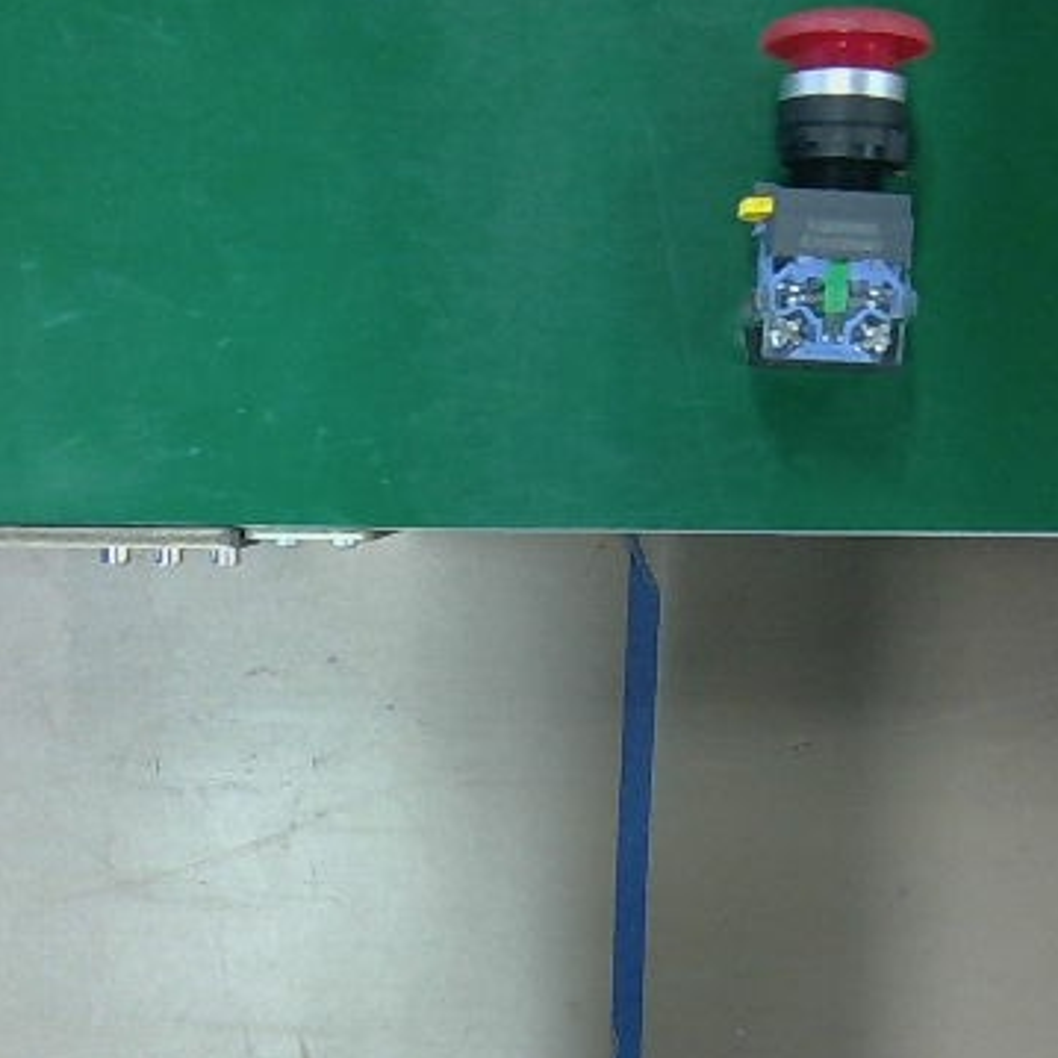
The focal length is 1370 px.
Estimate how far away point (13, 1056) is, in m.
0.445
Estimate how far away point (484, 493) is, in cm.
34.7
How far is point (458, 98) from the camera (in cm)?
33.3
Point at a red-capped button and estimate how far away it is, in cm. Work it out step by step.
Location: (808, 39)
Opposite edges: (761, 39), (932, 39)
Span in pixels = 932 - 761 = 171 px
Physical span: about 4.0 cm
Depth = focal length * physical span / span in pixels = 1370 * 4.0 / 171 = 32.0 cm
